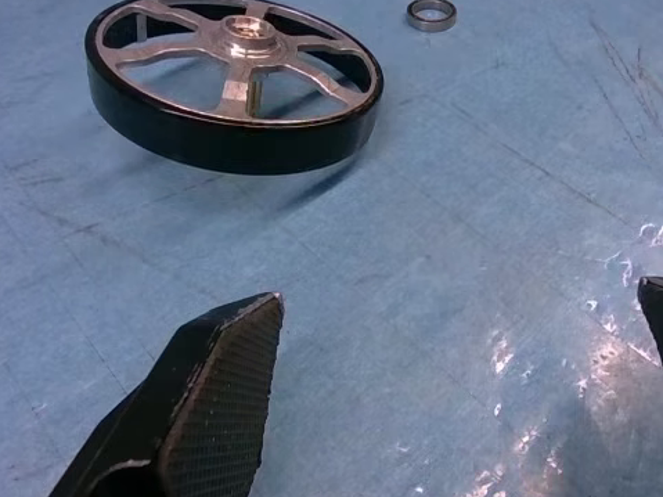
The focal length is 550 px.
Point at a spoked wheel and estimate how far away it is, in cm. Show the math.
Location: (259, 38)
Edge pixels: (87, 59), (373, 107)
Span in pixels = √((373 - 87)² + (107 - 59)²) = 290 px
Actual span ≈ 7.3 cm
Depth = focal length · actual span / span in pixels = 550 · 7.3 / 290 = 13.8 cm
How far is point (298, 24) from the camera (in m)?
0.186
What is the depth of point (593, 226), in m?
0.154
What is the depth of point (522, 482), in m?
0.109
